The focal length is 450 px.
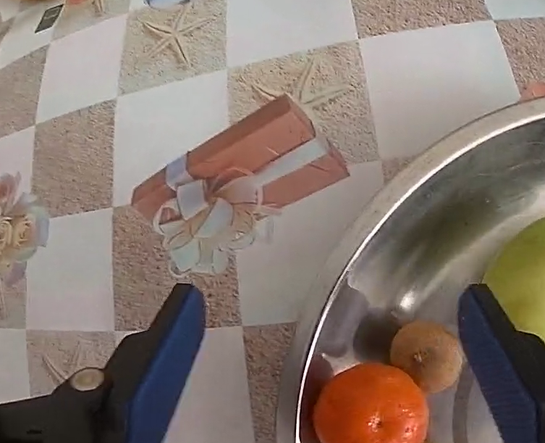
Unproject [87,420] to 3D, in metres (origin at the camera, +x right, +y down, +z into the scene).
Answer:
(-0.033, 0.036, 0.069)

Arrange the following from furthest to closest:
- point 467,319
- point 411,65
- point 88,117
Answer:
point 88,117, point 411,65, point 467,319

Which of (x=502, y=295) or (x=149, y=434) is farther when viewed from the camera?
(x=502, y=295)

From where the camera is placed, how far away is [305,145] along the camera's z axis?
18.7 centimetres

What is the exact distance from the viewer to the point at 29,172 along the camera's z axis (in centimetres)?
23.7

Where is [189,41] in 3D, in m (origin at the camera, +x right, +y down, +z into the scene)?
(-0.046, -0.093, 0.219)

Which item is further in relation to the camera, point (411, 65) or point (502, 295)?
point (411, 65)

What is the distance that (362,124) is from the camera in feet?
0.59

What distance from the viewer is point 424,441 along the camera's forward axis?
0.448ft

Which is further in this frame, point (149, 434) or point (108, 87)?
point (108, 87)

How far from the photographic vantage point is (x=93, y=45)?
242 millimetres

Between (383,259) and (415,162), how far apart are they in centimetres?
3.4

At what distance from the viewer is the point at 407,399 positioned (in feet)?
0.40

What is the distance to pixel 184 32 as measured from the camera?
22.2 cm

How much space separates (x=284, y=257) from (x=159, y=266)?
5.9 centimetres

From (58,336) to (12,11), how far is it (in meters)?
0.27

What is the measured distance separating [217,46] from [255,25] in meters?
0.02

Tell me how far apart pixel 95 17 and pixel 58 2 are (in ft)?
0.19

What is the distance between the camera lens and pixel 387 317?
0.502ft

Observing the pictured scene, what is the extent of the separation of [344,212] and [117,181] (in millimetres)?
114

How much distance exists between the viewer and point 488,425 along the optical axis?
0.14 meters

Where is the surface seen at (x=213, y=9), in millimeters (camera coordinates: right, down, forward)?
(-34, -113, 220)

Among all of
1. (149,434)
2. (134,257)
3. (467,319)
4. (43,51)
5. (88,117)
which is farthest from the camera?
(43,51)
